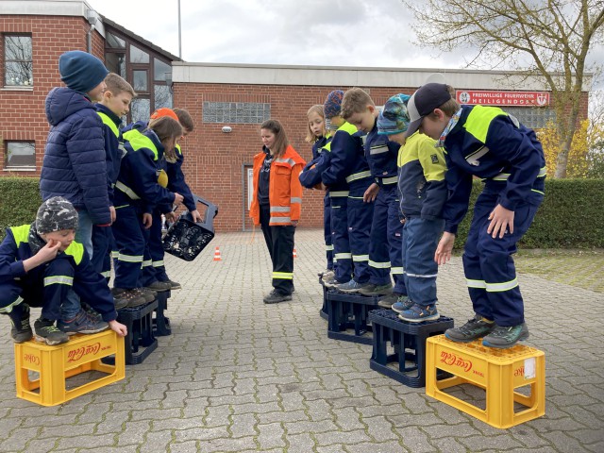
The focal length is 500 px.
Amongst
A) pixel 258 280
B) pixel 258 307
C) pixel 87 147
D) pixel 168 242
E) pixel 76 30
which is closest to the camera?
pixel 87 147

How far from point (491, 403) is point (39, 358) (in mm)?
2915

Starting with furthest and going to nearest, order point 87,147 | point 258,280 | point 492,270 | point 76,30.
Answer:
point 76,30 > point 258,280 > point 87,147 > point 492,270

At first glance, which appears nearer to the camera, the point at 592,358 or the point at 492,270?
the point at 492,270

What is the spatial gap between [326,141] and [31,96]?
1594 cm

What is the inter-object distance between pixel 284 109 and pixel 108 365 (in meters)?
16.6

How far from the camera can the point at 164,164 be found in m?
5.16

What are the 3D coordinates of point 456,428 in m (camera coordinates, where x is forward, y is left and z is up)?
(2.94, -0.90, -1.18)

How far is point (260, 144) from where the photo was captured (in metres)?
19.5

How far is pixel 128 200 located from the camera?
4613 mm

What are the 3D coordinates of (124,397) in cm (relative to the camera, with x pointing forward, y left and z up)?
(350, 124, -119)

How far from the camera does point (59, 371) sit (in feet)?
11.1

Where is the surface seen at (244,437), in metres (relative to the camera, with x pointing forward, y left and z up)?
(2.86, 0.32, -1.20)

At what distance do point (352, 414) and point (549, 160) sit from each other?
18017 mm

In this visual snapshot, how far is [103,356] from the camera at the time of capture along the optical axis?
3.74 metres

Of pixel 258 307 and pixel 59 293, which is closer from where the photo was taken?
pixel 59 293

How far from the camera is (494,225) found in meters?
3.04

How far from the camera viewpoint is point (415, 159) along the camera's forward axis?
12.5 feet

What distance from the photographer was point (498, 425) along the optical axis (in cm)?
295

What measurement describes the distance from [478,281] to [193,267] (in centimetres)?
798

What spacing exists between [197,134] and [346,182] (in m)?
15.1

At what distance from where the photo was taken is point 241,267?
406 inches

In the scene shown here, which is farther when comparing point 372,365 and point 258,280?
point 258,280
